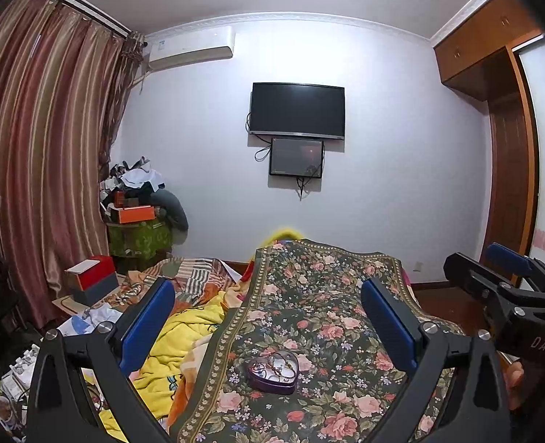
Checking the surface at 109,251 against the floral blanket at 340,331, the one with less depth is the floral blanket at 340,331.
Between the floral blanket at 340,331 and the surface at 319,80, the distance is 1.78 m.
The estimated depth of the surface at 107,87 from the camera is 1.34 m.
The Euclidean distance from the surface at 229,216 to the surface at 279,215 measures 0.41 m.
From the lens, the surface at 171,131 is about 1.73 m away.
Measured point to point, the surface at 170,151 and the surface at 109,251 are 1.01 m apart.
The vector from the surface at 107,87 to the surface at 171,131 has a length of 0.82 m.
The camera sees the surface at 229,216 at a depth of 1.83 m.
